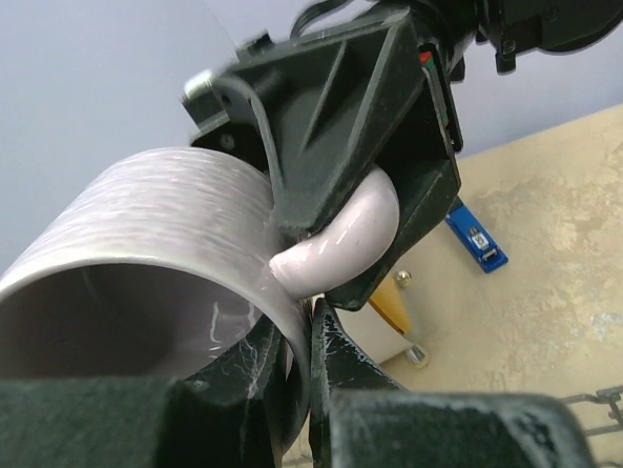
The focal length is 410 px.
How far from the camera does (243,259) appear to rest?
105mm

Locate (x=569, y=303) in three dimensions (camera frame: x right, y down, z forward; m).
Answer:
(0.270, 0.073, 0.413)

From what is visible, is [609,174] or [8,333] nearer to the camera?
[8,333]

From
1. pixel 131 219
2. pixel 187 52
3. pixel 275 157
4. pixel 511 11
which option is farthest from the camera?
pixel 187 52

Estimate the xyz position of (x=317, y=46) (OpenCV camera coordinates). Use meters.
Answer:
(0.002, -0.068, 0.150)

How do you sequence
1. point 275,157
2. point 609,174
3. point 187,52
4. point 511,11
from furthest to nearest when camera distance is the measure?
point 187,52 → point 609,174 → point 511,11 → point 275,157

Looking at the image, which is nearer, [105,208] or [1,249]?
[105,208]

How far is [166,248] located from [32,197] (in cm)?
42.9

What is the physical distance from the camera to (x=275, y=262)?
11.1cm

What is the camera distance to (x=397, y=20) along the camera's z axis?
0.129 meters

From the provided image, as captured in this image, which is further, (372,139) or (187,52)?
(187,52)

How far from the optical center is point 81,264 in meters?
0.090

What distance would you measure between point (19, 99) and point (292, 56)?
1.414 feet

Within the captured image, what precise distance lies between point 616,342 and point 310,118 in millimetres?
385

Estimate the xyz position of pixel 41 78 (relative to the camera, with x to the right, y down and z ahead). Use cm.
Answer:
(-30.6, -17.6, 47.2)

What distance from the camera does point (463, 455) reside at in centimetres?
2.9

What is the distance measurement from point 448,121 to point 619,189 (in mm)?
432

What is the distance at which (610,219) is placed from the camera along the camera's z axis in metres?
0.448

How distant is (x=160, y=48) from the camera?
0.609m

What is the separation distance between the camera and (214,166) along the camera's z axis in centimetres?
13.8

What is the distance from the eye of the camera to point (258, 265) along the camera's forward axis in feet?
0.351

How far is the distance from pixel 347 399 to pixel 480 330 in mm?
472
